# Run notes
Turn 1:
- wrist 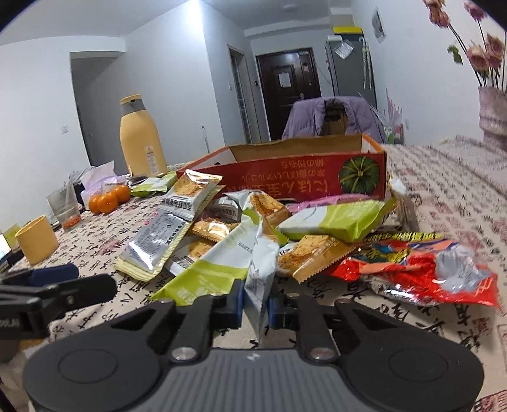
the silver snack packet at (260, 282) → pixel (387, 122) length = 262 centimetres
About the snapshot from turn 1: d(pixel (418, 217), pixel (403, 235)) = 10 centimetres
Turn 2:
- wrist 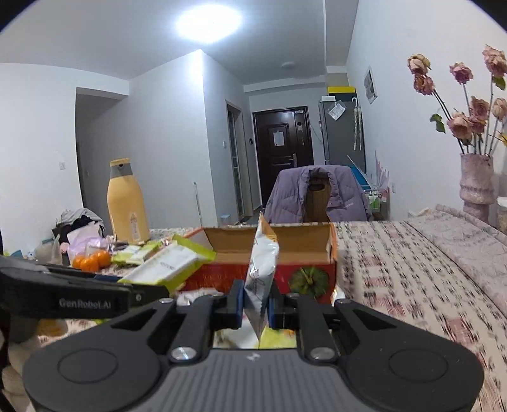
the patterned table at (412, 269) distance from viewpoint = 38 centimetres
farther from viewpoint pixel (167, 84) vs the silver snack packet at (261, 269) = pixel (167, 84)
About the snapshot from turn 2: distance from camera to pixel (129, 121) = 296 centimetres
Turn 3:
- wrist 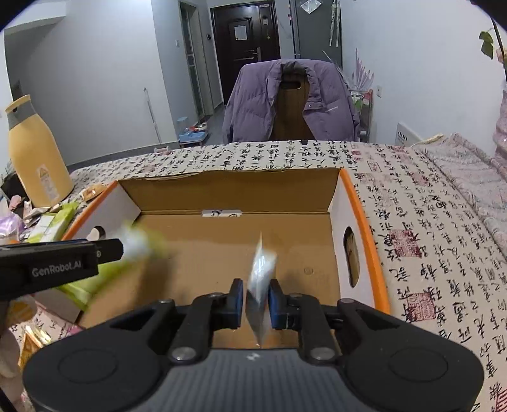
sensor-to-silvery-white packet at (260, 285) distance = 12 centimetres
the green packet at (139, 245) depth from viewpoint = 26 centimetres
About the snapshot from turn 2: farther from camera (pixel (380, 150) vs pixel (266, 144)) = pixel (266, 144)
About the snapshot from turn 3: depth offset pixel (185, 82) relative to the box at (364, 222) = 241 centimetres
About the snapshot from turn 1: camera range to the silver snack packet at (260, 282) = 11 centimetres
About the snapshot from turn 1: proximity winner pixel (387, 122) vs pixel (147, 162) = pixel (147, 162)
